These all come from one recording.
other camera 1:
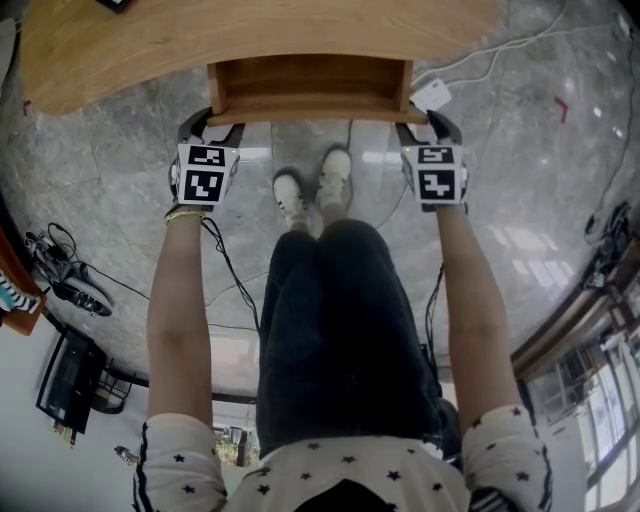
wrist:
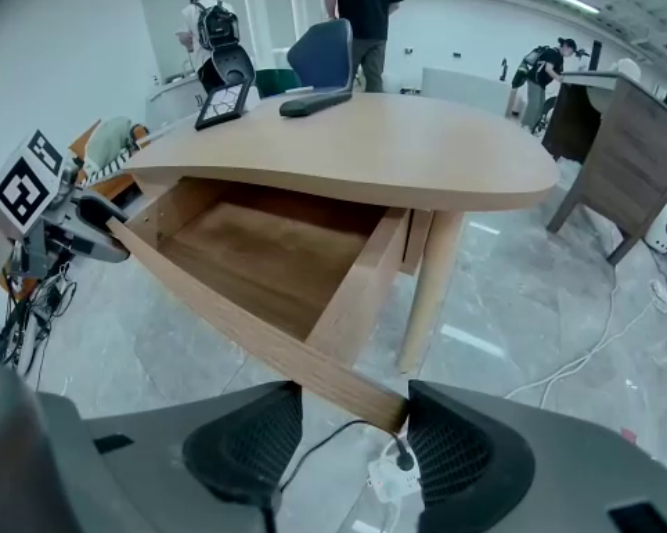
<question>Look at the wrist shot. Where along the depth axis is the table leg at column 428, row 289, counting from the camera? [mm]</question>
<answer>259 mm</answer>
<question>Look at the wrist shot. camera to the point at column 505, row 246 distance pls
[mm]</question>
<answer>659 mm</answer>
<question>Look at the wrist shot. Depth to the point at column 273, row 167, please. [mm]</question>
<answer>152 mm</answer>
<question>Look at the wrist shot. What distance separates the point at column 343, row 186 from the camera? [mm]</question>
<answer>129 mm</answer>
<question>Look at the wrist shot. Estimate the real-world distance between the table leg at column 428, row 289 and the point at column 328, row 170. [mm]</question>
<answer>203 mm</answer>
